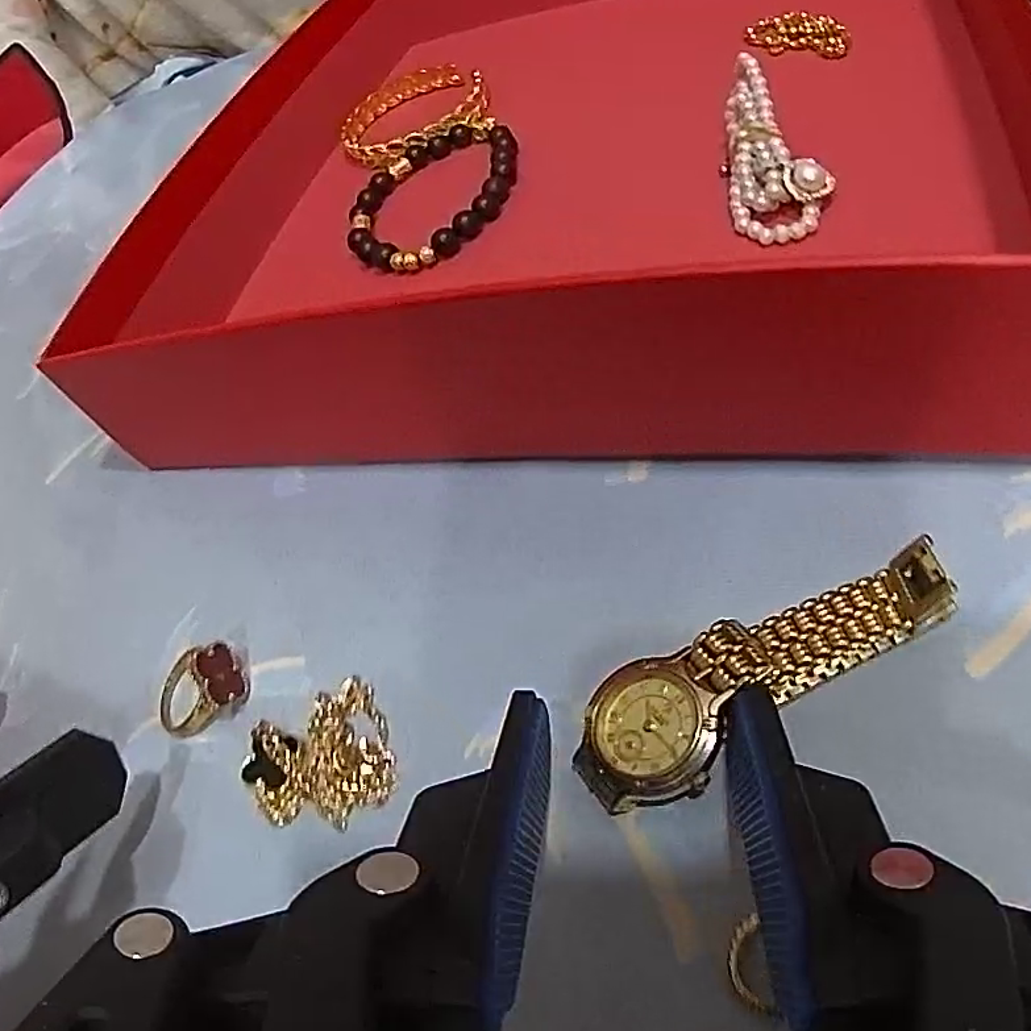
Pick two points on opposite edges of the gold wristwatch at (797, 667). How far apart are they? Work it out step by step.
Physical size: about 6.8 cm
Edge pixels: (576, 768), (954, 596)
Size in pixels = sqrt((954 - 576)^2 + (768 - 596)^2) = 415 px
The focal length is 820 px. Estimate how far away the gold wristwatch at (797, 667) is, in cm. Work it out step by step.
Depth = focal length * physical size / size in pixels = 820 * 6.8 / 415 = 13.4 cm
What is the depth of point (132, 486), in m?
0.201
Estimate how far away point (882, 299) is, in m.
0.115
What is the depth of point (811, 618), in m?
0.134
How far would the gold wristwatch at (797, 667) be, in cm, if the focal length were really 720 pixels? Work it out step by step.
Depth = focal length * physical size / size in pixels = 720 * 6.8 / 415 = 11.8 cm
